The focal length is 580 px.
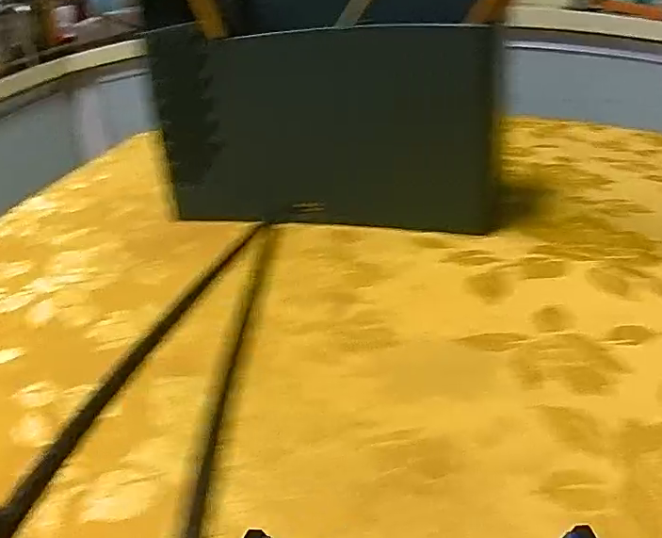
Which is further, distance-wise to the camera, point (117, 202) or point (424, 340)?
point (117, 202)

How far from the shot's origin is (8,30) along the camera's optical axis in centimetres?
121.0

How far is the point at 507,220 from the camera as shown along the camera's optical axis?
31.8 centimetres

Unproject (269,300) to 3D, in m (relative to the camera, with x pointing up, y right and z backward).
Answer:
(-0.014, -0.028, -0.264)

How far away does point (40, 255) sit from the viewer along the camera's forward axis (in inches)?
14.42

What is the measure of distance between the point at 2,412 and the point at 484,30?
0.891 ft

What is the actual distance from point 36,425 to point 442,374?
159 mm

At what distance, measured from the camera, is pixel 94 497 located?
0.166 m

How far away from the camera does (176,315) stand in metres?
0.263

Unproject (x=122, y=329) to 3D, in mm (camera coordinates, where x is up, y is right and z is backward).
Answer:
(-24, -98, -259)

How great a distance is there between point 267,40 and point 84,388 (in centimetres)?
19.3

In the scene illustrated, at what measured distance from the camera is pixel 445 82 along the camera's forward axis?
0.271 metres

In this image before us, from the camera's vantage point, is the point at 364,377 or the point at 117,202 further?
the point at 117,202

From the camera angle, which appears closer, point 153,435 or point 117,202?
point 153,435

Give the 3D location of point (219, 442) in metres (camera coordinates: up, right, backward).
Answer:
(-0.055, -0.038, -0.183)

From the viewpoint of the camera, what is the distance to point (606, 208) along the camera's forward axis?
1.077 ft

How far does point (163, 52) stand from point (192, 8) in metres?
0.032

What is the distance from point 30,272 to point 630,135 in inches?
20.26

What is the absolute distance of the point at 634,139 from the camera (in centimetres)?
47.7

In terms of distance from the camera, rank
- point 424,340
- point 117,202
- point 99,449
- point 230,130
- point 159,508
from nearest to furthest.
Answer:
point 159,508
point 99,449
point 424,340
point 230,130
point 117,202

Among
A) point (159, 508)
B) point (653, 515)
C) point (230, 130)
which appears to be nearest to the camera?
point (653, 515)

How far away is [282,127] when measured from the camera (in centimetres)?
31.6

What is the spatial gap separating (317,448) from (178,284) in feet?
0.482
